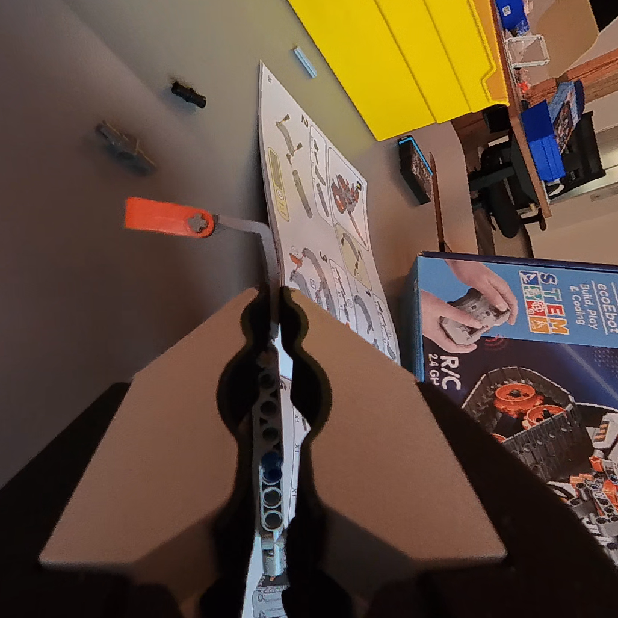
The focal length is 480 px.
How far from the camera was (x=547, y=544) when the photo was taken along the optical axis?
0.218ft

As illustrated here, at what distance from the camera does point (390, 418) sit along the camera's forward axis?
0.087 metres

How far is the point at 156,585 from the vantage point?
59 mm

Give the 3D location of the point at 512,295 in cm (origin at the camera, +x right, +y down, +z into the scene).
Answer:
(13.0, -0.7, 32.0)

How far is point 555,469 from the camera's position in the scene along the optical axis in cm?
26.0

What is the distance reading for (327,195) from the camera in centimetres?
30.7

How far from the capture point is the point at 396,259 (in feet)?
1.298

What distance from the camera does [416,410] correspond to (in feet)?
0.291

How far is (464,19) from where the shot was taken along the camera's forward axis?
1.070 feet

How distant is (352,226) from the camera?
32.8 centimetres
